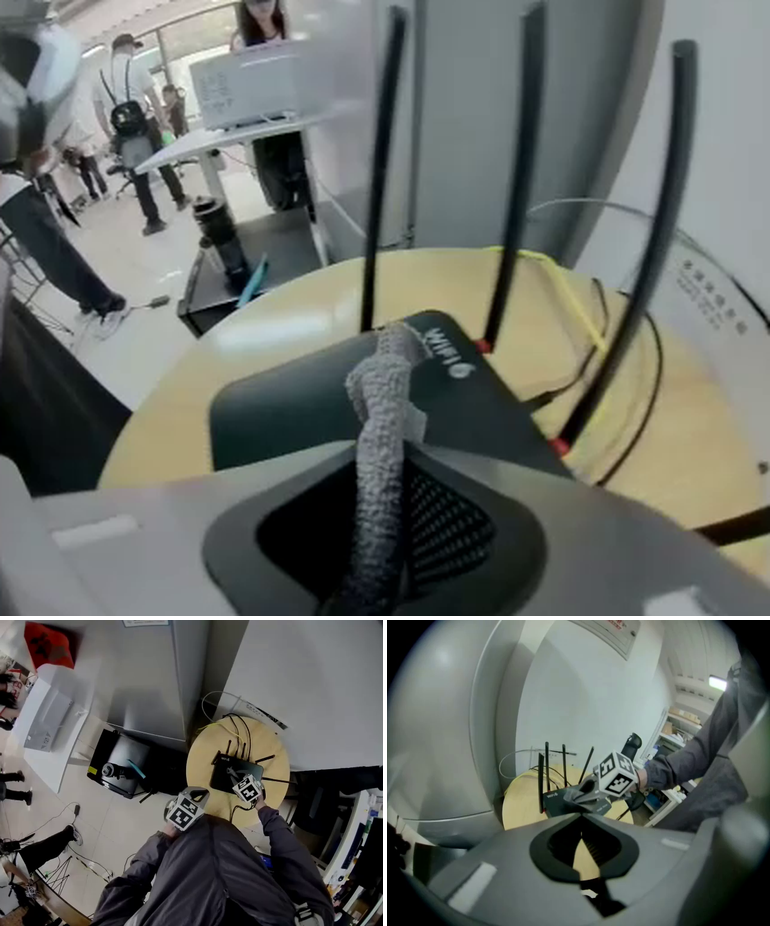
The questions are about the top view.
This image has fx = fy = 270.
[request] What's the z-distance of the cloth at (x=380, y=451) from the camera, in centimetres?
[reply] 8.6 centimetres
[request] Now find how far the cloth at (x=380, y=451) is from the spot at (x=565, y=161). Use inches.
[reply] 22.9 inches
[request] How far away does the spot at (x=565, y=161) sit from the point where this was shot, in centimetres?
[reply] 42.4 centimetres
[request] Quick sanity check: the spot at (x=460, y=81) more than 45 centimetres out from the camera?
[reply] no
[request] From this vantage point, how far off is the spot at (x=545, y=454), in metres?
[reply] 0.121 metres
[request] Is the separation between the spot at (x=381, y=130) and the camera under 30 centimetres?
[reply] yes
